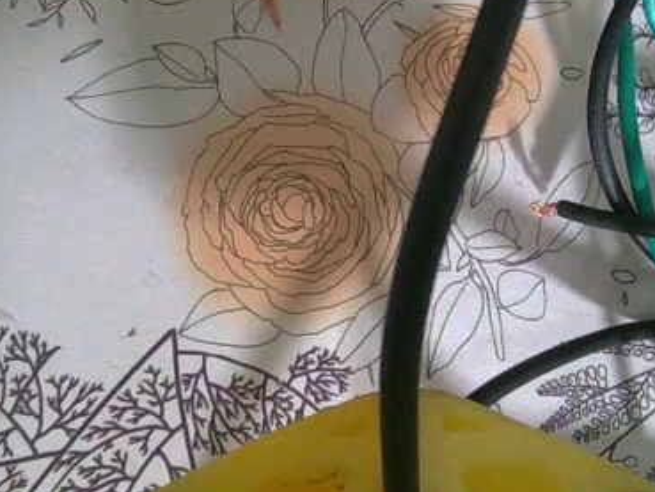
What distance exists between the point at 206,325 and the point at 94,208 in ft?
0.091

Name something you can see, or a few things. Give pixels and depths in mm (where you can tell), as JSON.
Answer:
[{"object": "flowered table", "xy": [32, 212], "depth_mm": 120}, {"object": "black cable", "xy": [467, 139]}]

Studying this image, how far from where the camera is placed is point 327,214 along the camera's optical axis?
0.121 metres

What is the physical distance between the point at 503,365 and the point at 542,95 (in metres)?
0.051

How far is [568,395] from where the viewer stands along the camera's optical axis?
4.53 inches

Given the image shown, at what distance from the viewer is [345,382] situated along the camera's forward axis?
115 mm

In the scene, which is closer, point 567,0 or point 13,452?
point 13,452

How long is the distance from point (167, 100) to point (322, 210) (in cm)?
3.4

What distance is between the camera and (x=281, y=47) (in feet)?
0.420

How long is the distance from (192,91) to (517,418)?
0.262 feet

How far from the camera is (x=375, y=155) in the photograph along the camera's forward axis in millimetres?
124

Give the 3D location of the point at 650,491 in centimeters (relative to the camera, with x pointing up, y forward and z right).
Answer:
(-2.3, 6.5, 3.1)

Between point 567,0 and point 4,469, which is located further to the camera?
point 567,0

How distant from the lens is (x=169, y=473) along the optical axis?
0.365 ft

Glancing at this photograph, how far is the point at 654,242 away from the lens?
117 mm

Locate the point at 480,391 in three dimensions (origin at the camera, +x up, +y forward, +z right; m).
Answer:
(-0.023, 0.112, 0.025)

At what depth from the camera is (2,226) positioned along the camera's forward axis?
11.9 centimetres
